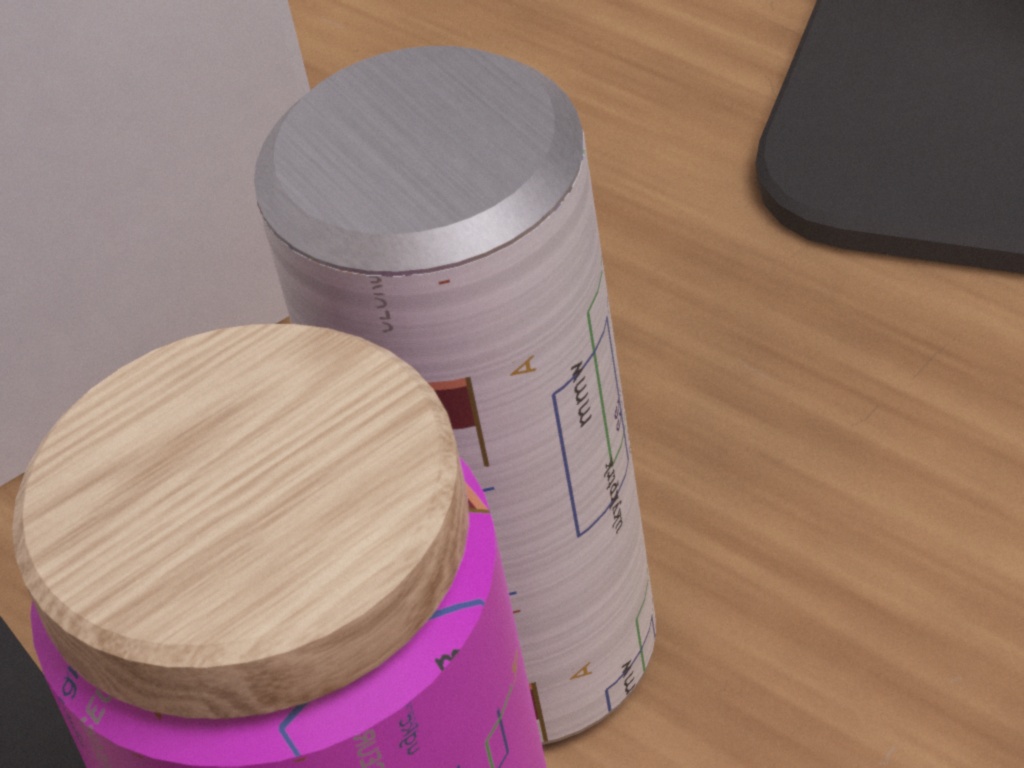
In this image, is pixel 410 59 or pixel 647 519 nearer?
pixel 410 59

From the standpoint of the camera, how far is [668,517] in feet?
1.614

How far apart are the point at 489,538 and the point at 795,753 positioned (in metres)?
0.139

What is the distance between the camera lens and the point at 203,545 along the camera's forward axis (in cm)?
31.1

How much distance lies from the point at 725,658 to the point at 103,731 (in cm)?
17.7

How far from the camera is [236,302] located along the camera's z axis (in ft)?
1.756

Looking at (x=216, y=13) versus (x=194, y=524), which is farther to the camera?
(x=216, y=13)

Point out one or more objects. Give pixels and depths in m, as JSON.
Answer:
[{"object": "jar", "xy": [270, 565], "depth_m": 0.307}]

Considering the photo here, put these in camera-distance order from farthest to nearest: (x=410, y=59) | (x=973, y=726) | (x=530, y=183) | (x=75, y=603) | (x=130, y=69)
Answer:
(x=130, y=69)
(x=973, y=726)
(x=410, y=59)
(x=530, y=183)
(x=75, y=603)

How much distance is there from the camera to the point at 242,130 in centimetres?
50.8

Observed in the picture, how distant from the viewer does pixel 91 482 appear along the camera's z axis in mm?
321

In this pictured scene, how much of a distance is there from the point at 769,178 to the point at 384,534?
0.841 ft

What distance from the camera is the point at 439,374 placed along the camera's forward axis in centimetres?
37.9

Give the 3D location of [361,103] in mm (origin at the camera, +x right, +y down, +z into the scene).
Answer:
(-24, -45, 385)

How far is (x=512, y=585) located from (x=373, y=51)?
231 millimetres

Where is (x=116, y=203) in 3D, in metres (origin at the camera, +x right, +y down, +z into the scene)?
(-0.082, -0.038, 0.499)

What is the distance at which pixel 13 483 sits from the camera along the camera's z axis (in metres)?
0.524

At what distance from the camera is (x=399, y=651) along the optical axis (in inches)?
12.39
